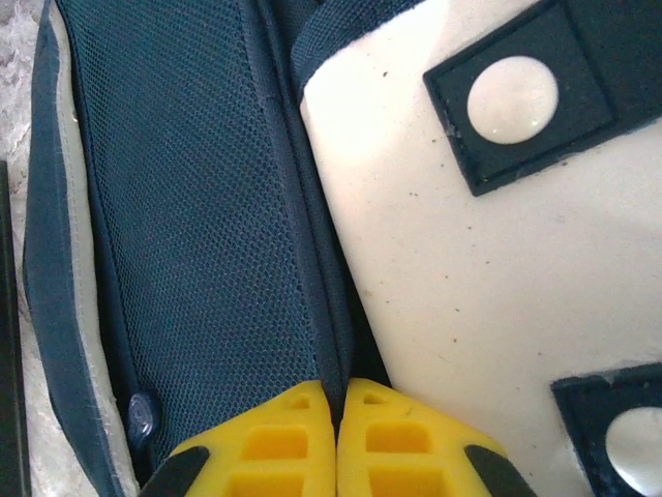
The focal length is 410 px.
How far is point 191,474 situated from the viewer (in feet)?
0.187

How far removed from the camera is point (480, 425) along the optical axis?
89 mm

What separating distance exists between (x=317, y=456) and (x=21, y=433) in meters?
0.494

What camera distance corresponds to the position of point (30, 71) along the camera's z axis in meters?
0.374

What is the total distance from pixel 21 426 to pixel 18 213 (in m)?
0.216

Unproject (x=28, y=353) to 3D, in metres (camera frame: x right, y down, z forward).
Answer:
(-0.307, 0.105, 0.403)

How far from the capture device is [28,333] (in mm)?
400

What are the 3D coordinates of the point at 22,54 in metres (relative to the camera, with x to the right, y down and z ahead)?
(-0.295, -0.185, 0.380)

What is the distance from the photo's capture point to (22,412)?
410mm

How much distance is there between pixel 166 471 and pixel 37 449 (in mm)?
474

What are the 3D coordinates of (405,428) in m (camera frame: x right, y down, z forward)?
(0.013, 0.032, 0.072)

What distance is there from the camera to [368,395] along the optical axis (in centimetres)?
8.2

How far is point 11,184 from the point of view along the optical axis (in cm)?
40.4

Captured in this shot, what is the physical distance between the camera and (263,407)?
0.078m

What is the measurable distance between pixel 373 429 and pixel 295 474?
18mm

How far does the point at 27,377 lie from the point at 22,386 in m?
0.013

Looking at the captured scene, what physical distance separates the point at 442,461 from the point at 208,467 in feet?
0.113

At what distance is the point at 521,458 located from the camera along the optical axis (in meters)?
0.084
